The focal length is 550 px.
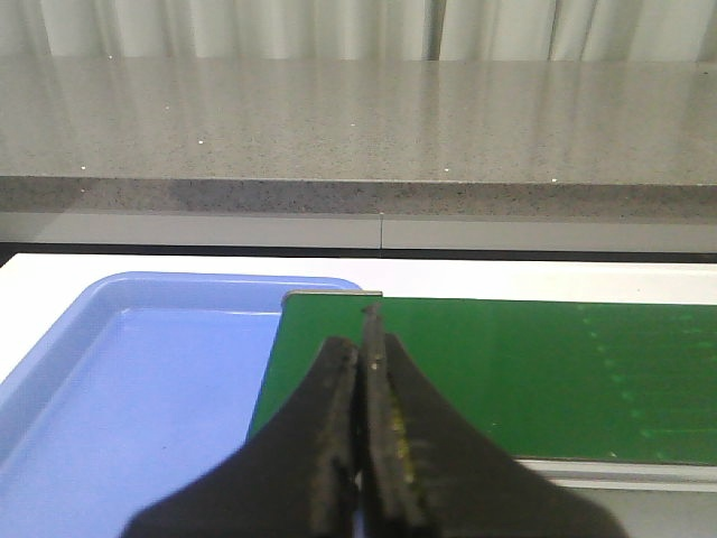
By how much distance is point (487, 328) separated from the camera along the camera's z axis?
399mm

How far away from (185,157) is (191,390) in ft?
0.98

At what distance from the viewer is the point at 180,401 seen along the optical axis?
423 millimetres

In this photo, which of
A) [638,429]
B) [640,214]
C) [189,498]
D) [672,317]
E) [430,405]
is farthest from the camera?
[640,214]

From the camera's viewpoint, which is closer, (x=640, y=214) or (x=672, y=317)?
(x=672, y=317)

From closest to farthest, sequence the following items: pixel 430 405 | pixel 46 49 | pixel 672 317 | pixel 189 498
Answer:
pixel 189 498 < pixel 430 405 < pixel 672 317 < pixel 46 49

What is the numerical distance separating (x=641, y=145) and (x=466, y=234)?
23.6 cm

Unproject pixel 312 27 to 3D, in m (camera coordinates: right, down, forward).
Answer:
(-0.095, -0.433, 1.103)

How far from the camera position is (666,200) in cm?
55.8

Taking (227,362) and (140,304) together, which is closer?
(227,362)

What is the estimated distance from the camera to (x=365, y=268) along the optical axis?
0.60 meters

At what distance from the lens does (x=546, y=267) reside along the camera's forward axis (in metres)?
0.59

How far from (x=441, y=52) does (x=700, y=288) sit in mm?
704

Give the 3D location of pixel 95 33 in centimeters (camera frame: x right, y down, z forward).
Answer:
(-52.4, -41.9, 110.2)

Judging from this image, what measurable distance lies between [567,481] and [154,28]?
3.569ft

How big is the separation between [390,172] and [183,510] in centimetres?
54.5

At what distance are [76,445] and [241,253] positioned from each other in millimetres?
279

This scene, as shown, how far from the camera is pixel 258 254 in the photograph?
0.63 m

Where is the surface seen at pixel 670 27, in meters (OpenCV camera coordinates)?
(0.594, -0.414, 1.058)

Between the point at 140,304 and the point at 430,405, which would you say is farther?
the point at 140,304

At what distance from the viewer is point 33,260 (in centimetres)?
61.5

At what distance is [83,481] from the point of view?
36.3 centimetres

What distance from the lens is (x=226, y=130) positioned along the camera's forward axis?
71.9 cm
